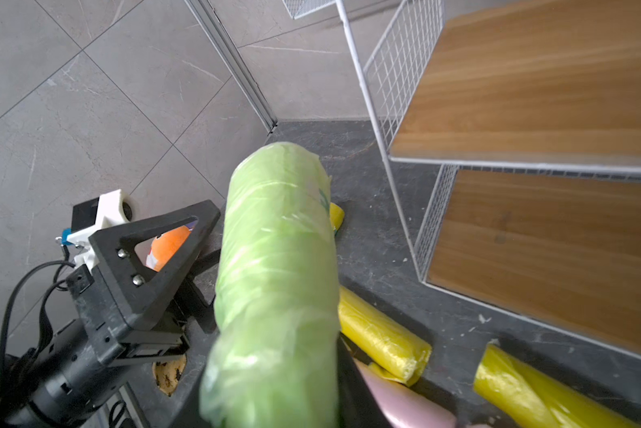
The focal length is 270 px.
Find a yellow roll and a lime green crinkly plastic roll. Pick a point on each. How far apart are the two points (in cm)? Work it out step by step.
Yellow roll: pixel (540, 403), depth ≈ 23.9 cm
Lime green crinkly plastic roll: pixel (276, 196), depth ≈ 11.3 cm
Gap across the image ≈ 28.8 cm
Depth gap = 23.9 - 11.3 = 12.6 cm
Total distance = √(gap across the image² + depth gap²) = √(28.8² + 12.6²) = 31.4 cm
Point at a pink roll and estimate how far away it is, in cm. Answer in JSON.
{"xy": [394, 403], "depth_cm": 28.5}
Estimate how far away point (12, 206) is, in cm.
50.0
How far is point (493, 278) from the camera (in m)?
0.339
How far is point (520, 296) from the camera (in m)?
0.316
